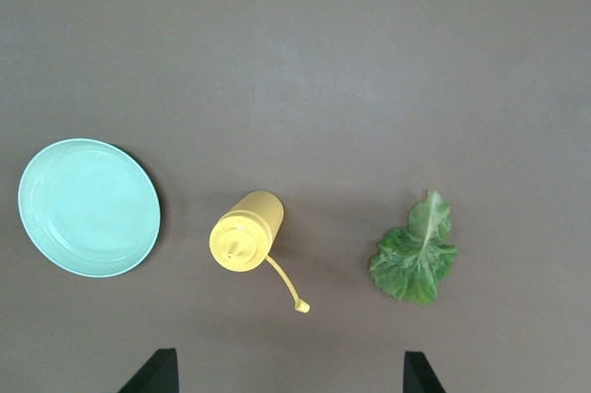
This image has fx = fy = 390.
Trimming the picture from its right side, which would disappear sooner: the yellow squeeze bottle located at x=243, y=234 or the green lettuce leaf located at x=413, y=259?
the green lettuce leaf
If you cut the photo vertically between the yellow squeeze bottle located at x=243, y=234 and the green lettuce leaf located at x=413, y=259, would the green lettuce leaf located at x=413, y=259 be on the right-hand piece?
yes
